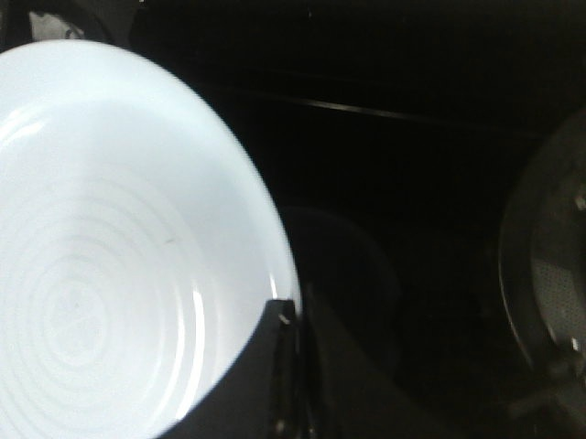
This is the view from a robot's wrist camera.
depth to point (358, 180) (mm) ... 238
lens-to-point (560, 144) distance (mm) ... 201
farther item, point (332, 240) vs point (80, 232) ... point (332, 240)
